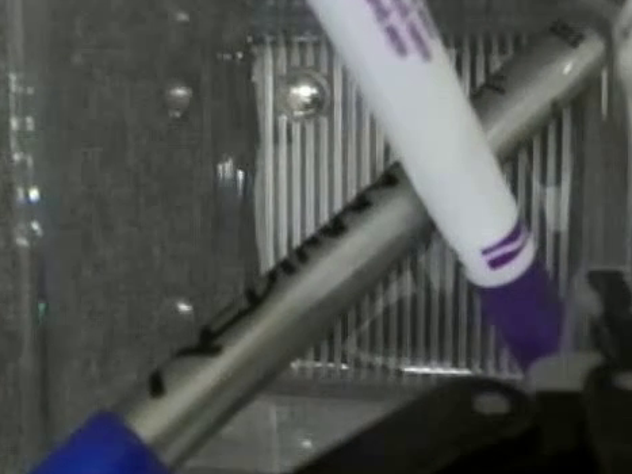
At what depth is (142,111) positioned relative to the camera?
237 mm

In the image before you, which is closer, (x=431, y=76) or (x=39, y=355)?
(x=431, y=76)

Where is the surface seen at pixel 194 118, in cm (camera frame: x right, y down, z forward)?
(-2.7, -2.7, 23.6)

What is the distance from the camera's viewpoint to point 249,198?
0.773ft

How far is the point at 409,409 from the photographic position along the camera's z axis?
0.119 metres

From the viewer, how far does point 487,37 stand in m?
0.222

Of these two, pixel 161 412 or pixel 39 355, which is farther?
pixel 39 355

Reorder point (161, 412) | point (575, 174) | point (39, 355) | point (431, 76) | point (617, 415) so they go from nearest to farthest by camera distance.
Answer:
point (617, 415)
point (431, 76)
point (161, 412)
point (575, 174)
point (39, 355)

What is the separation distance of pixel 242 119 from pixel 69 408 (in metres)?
0.079

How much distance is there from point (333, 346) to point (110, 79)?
0.261 feet

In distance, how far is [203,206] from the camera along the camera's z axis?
0.780ft

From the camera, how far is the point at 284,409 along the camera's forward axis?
0.778ft

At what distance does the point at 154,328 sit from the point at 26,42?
0.234ft

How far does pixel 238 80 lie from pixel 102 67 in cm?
3.1

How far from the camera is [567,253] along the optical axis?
0.732 feet

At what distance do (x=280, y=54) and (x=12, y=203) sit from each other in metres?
0.071

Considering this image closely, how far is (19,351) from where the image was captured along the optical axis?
24.5 centimetres

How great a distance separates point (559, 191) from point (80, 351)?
11.8cm

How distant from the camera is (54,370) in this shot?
0.245 meters

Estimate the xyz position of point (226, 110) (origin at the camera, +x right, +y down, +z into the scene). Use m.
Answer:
(-0.020, -0.029, 0.234)

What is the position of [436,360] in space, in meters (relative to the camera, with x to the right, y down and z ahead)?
(0.028, 0.029, 0.230)

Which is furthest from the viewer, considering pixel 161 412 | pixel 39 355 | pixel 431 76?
pixel 39 355
